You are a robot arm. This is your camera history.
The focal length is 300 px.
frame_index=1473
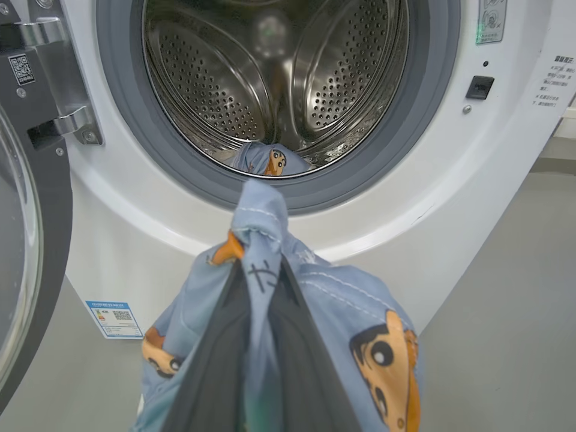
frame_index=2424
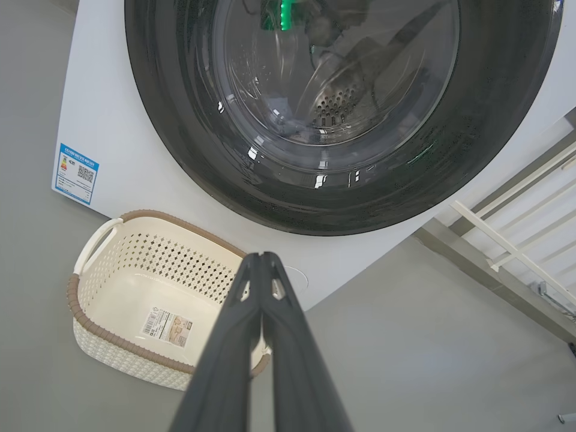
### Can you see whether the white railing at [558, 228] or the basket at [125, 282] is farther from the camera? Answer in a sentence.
Of the two, the white railing at [558, 228] and the basket at [125, 282], the farther is the white railing.

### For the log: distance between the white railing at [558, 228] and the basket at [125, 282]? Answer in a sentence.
The white railing at [558, 228] and the basket at [125, 282] are 177.8 cm apart.

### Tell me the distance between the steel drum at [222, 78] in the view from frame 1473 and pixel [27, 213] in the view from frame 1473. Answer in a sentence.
distance from the steel drum at [222, 78] in the view from frame 1473 to pixel [27, 213] in the view from frame 1473 is roughly 47.4 cm

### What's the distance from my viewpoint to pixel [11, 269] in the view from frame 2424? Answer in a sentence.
The estimated depth of pixel [11, 269] in the view from frame 2424 from the camera is 38.6 cm.

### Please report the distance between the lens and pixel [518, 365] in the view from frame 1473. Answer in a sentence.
From where the picture was taken, pixel [518, 365] in the view from frame 1473 is about 52.5 cm away.

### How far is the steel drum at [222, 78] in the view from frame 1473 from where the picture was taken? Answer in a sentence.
Looking through the camera, the steel drum at [222, 78] in the view from frame 1473 is about 53.8 cm away.

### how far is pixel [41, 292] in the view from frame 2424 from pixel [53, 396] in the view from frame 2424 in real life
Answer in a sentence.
distance from pixel [53, 396] in the view from frame 2424 to pixel [41, 292] in the view from frame 2424 is roughly 14.6 cm

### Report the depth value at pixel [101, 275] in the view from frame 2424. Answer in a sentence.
The distance from the camera to pixel [101, 275] in the view from frame 2424 is 41.7 cm.

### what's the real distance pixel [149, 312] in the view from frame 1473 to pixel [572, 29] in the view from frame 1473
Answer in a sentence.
The distance from pixel [149, 312] in the view from frame 1473 to pixel [572, 29] in the view from frame 1473 is 57.4 cm.

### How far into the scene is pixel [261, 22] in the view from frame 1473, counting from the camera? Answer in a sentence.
The range from the camera to pixel [261, 22] in the view from frame 1473 is 48.9 cm.

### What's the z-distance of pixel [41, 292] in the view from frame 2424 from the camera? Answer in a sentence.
The camera sees pixel [41, 292] in the view from frame 2424 at a depth of 39.4 cm.

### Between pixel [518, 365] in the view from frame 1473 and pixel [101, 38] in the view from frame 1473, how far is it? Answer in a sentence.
Taking depth into account, pixel [101, 38] in the view from frame 1473 and pixel [518, 365] in the view from frame 1473 are 75.5 cm apart.

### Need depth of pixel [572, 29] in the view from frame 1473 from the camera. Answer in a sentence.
The distance from the camera to pixel [572, 29] in the view from frame 1473 is 23.5 cm.

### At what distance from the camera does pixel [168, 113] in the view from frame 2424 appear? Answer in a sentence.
Pixel [168, 113] in the view from frame 2424 sits 35.2 cm from the camera.

